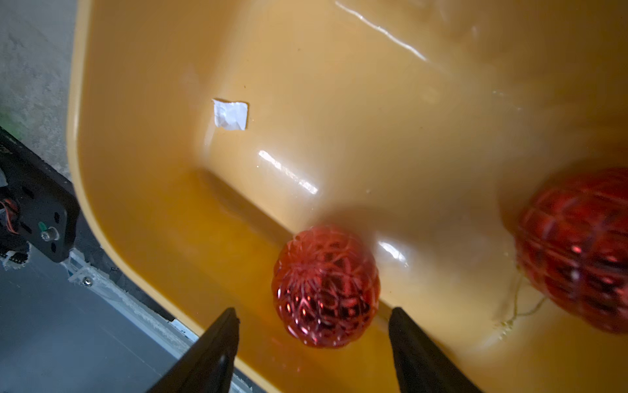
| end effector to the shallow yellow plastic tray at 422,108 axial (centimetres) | 5.4 |
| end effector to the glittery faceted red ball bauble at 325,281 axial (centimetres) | 1.0 |
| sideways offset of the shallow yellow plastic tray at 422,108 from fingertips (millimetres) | 53 right |
